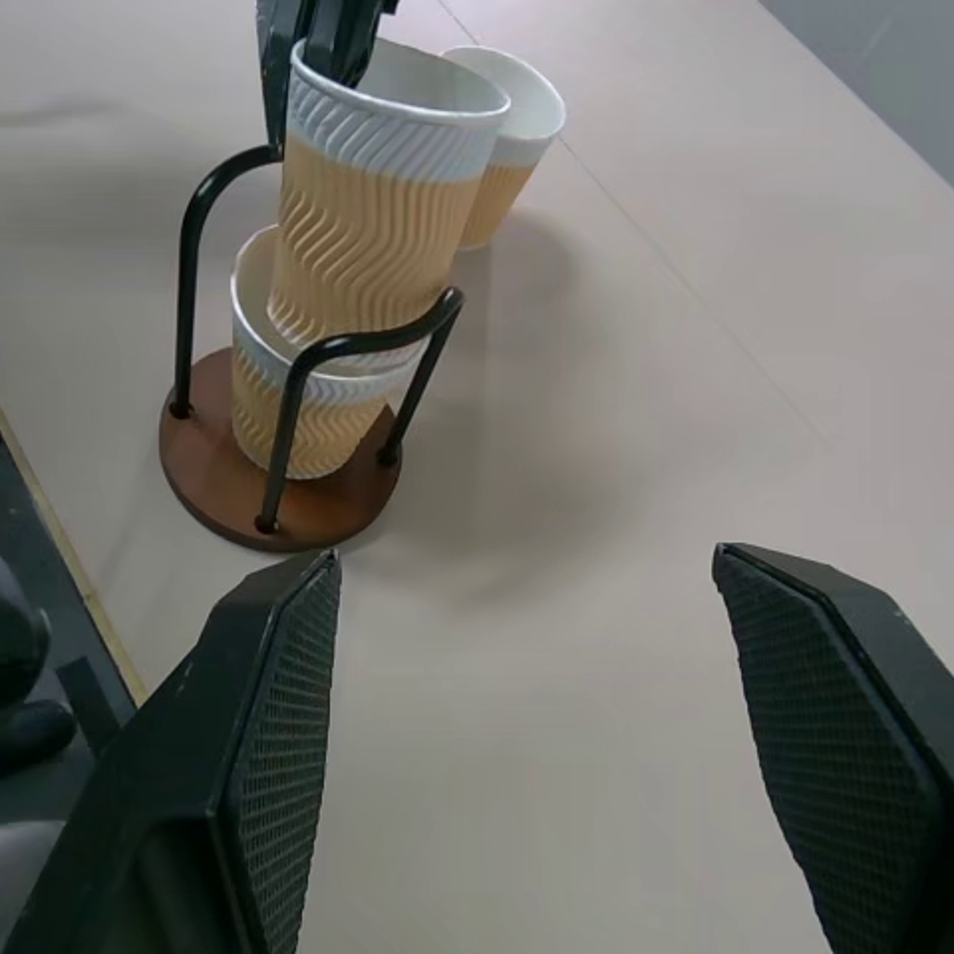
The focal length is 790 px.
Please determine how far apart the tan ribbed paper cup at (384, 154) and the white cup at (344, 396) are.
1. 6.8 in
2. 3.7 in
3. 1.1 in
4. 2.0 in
2. 3.7 in
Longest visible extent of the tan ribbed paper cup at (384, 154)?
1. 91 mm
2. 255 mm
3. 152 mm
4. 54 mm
1. 91 mm
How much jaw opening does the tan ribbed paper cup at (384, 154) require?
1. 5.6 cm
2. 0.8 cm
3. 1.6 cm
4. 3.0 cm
1. 5.6 cm
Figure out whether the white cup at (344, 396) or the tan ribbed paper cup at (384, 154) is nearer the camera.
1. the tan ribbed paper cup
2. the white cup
1. the tan ribbed paper cup
